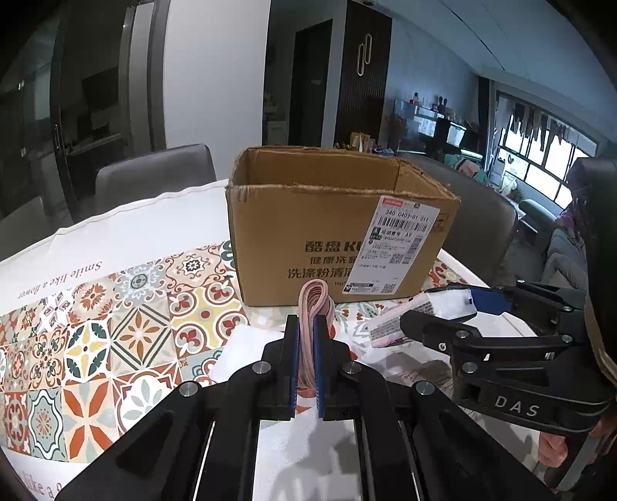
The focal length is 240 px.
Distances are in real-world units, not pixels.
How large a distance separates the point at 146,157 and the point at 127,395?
59.6cm

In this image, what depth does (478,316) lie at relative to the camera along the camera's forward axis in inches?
10.92

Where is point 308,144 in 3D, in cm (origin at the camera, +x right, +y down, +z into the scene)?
(3.4, -158.0, 291.2)

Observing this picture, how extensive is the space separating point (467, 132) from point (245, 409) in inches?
188.46

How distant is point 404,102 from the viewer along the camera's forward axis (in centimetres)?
230.8

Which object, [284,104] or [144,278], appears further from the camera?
[284,104]

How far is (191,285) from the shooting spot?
0.29 meters

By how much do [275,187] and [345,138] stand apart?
8.661ft

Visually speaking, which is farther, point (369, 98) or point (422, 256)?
point (369, 98)

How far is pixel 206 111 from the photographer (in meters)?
1.04

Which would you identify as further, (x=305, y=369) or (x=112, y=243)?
(x=112, y=243)

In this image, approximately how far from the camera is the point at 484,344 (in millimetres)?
82

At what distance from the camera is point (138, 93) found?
84.5 cm

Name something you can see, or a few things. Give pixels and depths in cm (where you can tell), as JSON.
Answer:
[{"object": "patterned tablecloth", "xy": [116, 332], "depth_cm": 21.4}, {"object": "tissue pack", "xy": [449, 303], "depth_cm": 12.9}, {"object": "looped pink band", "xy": [314, 305]}]

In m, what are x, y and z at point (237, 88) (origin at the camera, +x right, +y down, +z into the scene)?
(-0.384, -0.986, 1.035)

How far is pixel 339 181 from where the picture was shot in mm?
325

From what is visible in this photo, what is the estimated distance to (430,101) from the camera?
2.51 metres

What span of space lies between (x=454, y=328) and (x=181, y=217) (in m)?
0.48
